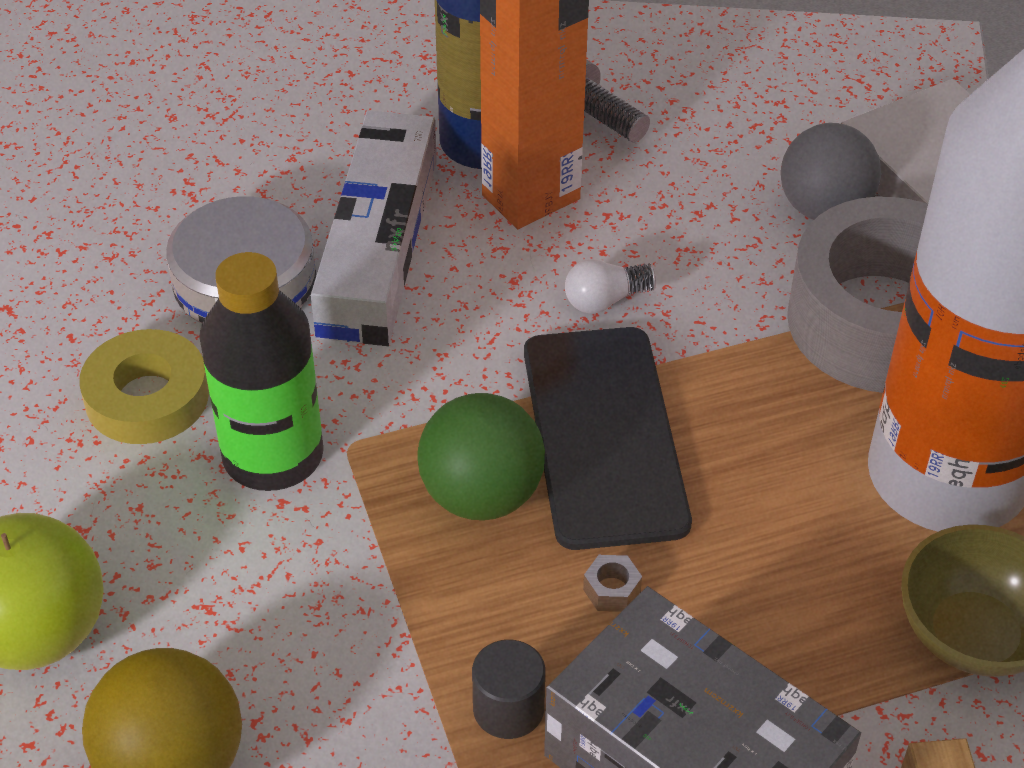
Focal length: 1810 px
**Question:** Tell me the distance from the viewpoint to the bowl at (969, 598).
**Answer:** 92.3 centimetres

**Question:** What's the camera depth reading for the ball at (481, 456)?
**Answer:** 91.3 centimetres

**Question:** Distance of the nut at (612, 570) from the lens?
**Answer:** 93.1 centimetres

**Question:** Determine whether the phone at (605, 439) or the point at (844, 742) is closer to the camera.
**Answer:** the point at (844, 742)

